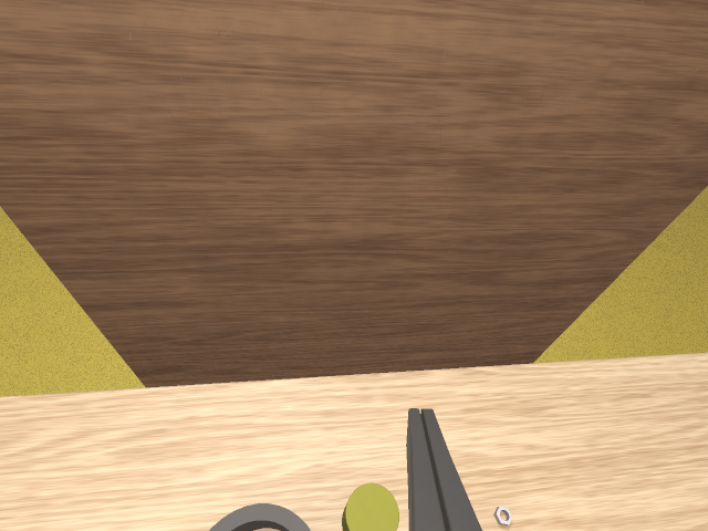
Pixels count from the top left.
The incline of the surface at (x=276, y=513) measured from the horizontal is 0 degrees.
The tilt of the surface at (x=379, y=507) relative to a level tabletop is 0 degrees.
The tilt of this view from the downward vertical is 41 degrees.
